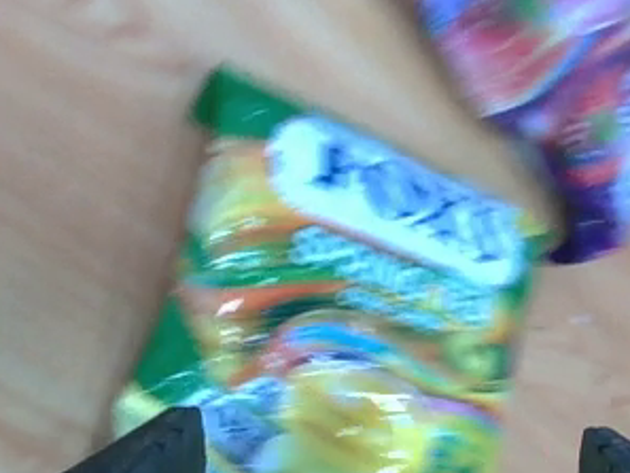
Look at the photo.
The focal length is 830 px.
Find the depth of point x=336, y=421. [cm] 24.3 centimetres.
I'd like the distance from the camera to point x=113, y=291. [cm] 24.6 centimetres.
Depth to point x=130, y=26, please. [cm] 26.4 centimetres.
